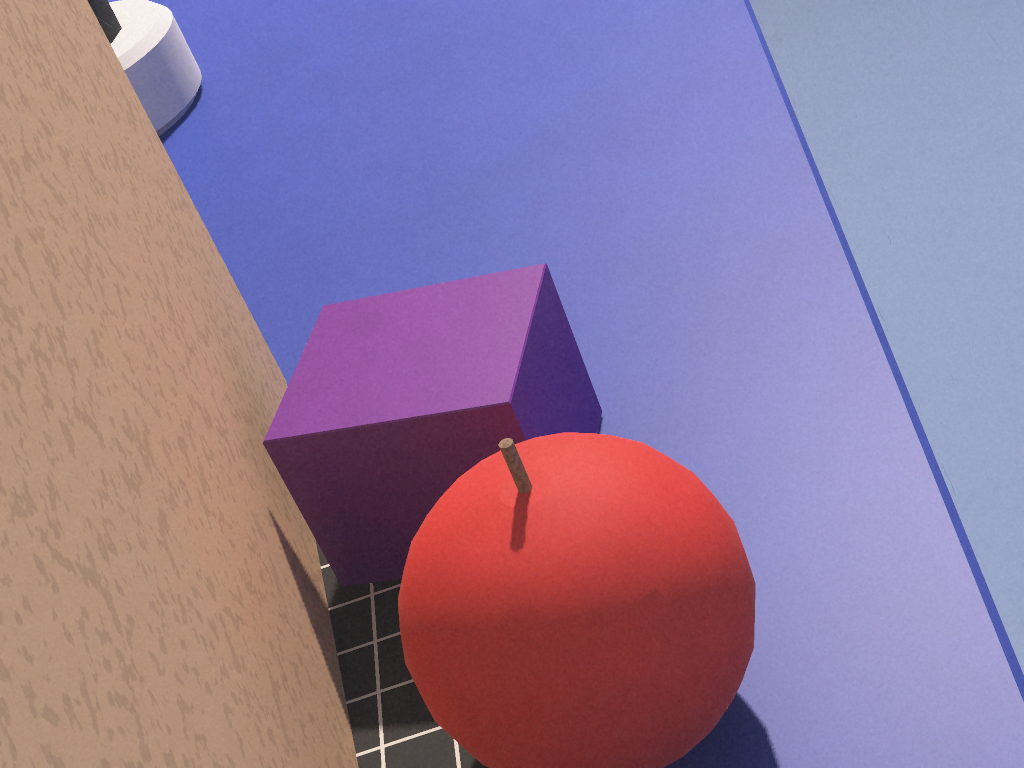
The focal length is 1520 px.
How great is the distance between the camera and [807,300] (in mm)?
372

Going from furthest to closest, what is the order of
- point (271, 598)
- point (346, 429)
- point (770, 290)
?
point (770, 290) → point (346, 429) → point (271, 598)

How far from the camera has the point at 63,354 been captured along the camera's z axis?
213 mm

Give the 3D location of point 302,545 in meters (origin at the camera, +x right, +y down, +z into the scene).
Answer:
(-0.047, 0.036, 0.339)

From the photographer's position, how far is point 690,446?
0.343 meters

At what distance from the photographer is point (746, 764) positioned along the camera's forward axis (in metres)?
0.269

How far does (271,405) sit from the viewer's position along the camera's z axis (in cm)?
37.8

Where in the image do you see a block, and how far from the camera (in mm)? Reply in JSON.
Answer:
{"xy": [420, 406], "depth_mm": 309}

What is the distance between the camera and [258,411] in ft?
1.166

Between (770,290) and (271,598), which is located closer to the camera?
(271,598)

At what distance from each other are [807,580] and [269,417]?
0.139 m

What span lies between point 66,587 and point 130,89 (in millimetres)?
217

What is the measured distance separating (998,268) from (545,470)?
1.726 m

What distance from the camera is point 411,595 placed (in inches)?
10.16

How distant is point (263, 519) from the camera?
1.007ft

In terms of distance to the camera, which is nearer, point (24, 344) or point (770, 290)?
point (24, 344)

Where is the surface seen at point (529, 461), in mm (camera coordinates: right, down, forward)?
(3, 13, 261)

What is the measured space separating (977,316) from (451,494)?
1.648 m
